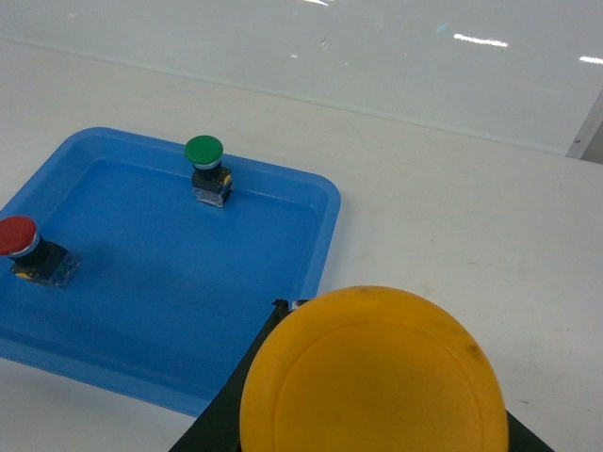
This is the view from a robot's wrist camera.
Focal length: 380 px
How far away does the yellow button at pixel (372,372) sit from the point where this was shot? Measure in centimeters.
Somewhere near 6.6 cm.
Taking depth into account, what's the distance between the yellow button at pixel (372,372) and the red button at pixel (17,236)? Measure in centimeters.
About 34.7 cm.
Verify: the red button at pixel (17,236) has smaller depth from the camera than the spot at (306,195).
yes
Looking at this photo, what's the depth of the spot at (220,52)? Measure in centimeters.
Roughly 54.2 cm from the viewpoint.
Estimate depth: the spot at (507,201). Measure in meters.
Maybe 0.452 m.
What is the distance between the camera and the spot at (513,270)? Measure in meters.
0.399 m.
